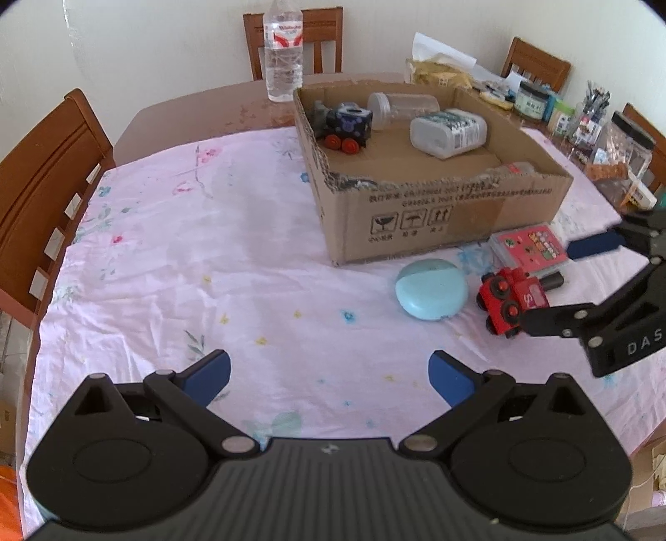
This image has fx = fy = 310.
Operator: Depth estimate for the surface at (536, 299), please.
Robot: Roughly 19.3 cm.
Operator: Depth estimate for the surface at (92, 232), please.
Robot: Roughly 28.0 cm.
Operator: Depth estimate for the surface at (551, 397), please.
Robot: Roughly 6.7 cm.
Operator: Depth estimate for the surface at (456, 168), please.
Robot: Roughly 31.6 cm.
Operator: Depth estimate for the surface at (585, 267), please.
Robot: Roughly 25.8 cm.
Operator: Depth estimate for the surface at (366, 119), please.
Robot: Roughly 29.9 cm.
